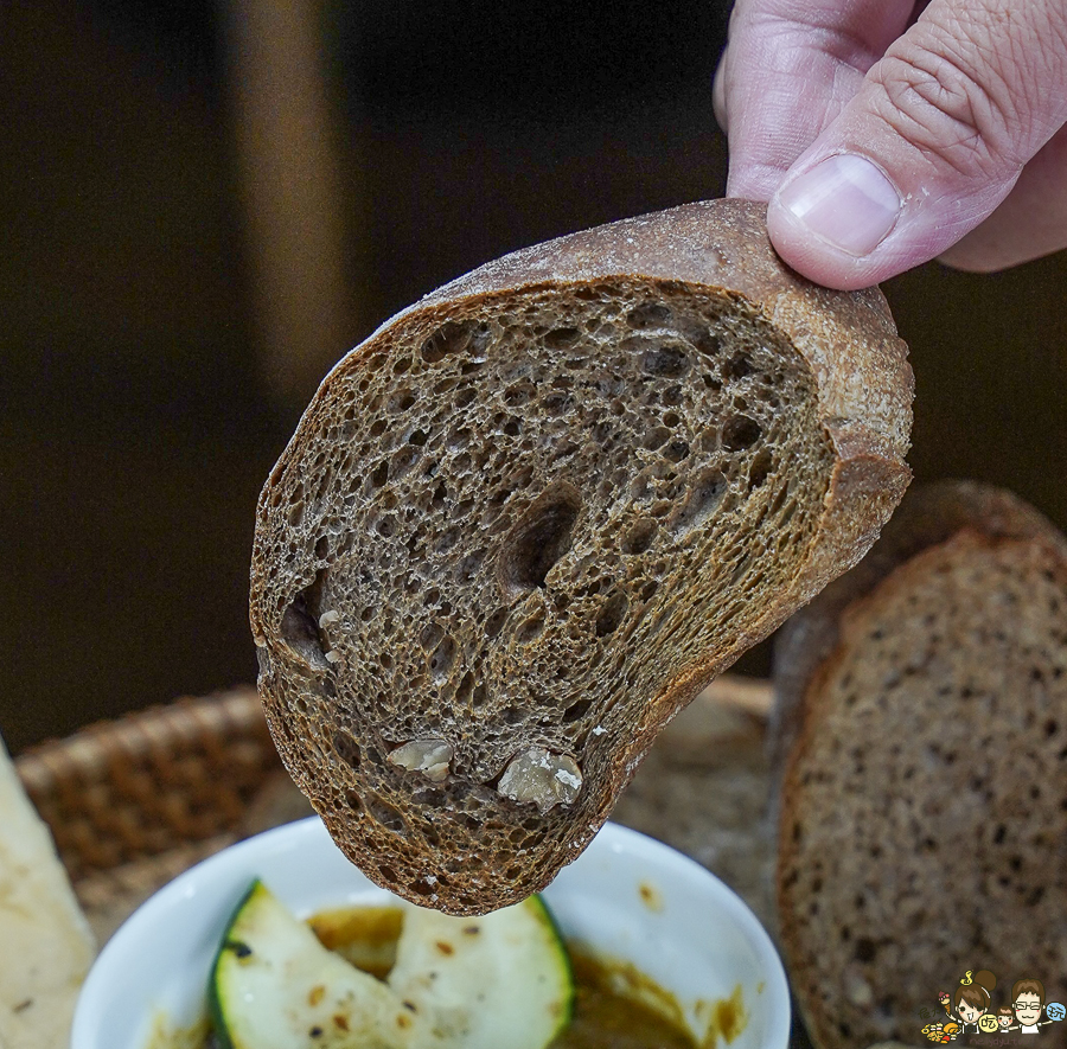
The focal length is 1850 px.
(1) The surface at (1034, 902) nearer to the lens than the dark rye bread slice @ (560, 533)? Yes or no?
Solution: no
(2) How far from the camera would you say the surface at (365, 404) is? In m, please. Number only.
Solution: 0.232
(3) Are the camera and the sliced zucchini @ (415, 996) separated by more than 0.12 meters? Yes or no?
Solution: yes
(4) what is distance of the surface at (1033, 89) to the camera
In m, please. Number only.
Solution: 0.237
(5) What's the camera depth reading for the surface at (275, 690)? In m, please. Number only.
Solution: 0.239
(6) Kindly provide the distance between the sliced zucchini @ (415, 996) and the dark rye bread slice @ (560, 533). In m, please. Number only.
Solution: 0.075
